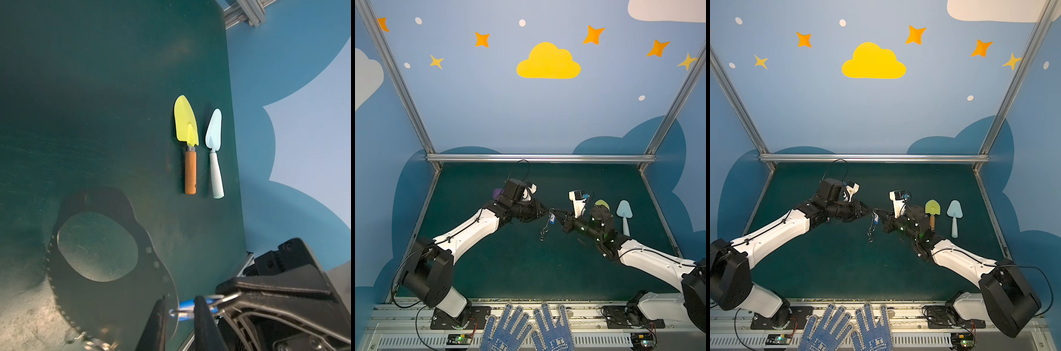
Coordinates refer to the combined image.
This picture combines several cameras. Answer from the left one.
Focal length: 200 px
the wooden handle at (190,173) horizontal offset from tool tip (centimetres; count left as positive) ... -2.6
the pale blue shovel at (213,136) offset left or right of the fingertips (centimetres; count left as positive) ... -8.8
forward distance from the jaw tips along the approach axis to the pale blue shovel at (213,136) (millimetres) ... 420
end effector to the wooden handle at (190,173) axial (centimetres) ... 29.8
